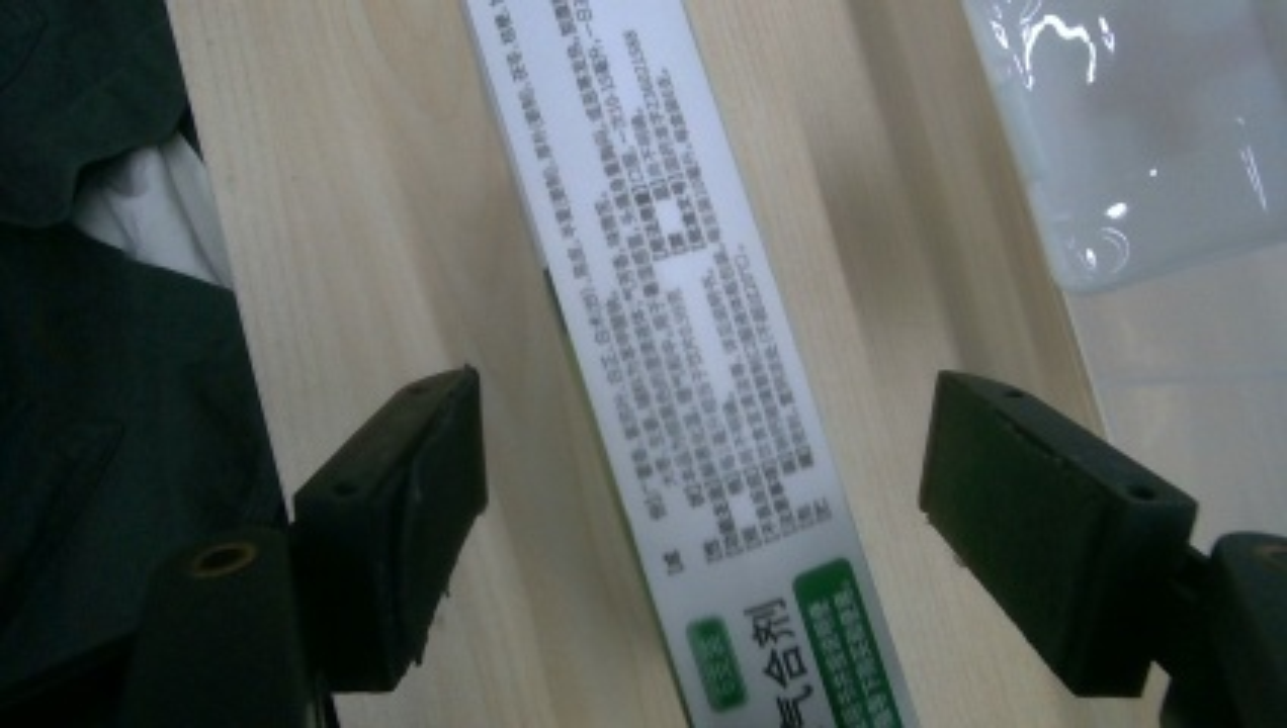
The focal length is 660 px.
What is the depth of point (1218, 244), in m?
0.110
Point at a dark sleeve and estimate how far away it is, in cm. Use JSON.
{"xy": [107, 350], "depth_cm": 22.8}
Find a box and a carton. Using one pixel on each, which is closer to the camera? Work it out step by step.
Box: pixel (1151, 138), depth ≈ 11.5 cm
Carton: pixel (684, 350), depth ≈ 7.9 cm
Compare the depths: 7.9 < 11.5
Closer: carton
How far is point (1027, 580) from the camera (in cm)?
7.9
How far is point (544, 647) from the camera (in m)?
0.168
